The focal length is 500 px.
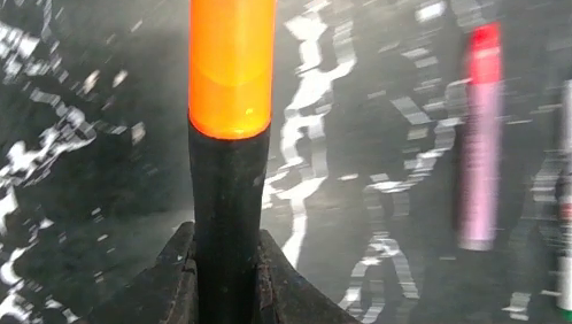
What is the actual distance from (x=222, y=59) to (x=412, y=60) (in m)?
0.163

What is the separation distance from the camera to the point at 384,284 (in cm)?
25.2

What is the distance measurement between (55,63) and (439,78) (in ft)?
0.552

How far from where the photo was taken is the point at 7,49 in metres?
0.188

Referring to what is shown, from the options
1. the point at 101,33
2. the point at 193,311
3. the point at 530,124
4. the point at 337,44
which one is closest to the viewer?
the point at 193,311

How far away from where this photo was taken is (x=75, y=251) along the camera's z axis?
0.691 ft

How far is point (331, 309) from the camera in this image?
87 millimetres

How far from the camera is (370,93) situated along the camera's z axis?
0.753 ft

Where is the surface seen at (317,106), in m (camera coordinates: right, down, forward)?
(0.013, -0.025, 0.225)

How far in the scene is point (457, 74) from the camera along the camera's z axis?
9.38 inches

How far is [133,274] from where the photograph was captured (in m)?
0.219

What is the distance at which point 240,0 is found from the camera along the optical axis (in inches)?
3.25

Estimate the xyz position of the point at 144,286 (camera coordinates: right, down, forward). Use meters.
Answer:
(-0.028, 0.024, 0.094)

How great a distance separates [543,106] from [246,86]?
0.210 meters

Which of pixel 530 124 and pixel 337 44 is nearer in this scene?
pixel 337 44

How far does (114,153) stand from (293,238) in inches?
3.57

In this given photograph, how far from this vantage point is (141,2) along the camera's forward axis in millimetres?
198

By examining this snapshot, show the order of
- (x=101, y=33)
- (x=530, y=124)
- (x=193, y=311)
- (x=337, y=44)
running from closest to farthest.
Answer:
(x=193, y=311) < (x=101, y=33) < (x=337, y=44) < (x=530, y=124)

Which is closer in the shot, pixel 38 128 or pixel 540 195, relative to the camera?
pixel 38 128

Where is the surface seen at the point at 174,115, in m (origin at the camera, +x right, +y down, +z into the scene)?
(-0.048, -0.020, 0.210)

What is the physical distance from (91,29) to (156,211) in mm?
82

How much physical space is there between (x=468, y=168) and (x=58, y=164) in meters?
0.189

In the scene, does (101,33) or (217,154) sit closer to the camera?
(217,154)
